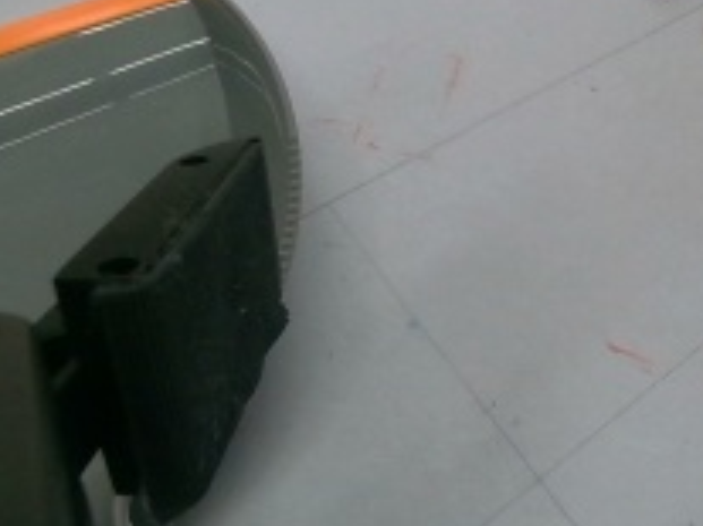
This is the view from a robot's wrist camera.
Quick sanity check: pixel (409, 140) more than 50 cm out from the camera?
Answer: nope
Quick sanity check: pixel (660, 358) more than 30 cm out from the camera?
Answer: nope
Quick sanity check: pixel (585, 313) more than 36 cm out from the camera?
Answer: nope
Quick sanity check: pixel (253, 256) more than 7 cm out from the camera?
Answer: yep
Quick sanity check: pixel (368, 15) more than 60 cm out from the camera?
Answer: nope
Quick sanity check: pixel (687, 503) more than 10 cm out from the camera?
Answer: yep
